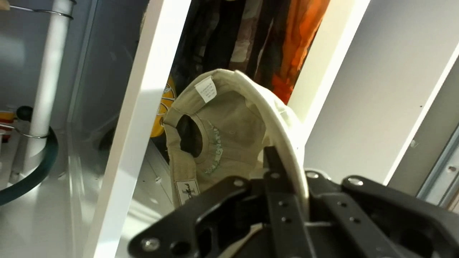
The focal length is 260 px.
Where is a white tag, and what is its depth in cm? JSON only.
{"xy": [206, 89], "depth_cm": 19.1}
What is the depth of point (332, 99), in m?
0.568
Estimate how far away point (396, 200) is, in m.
0.105
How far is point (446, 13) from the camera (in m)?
0.430
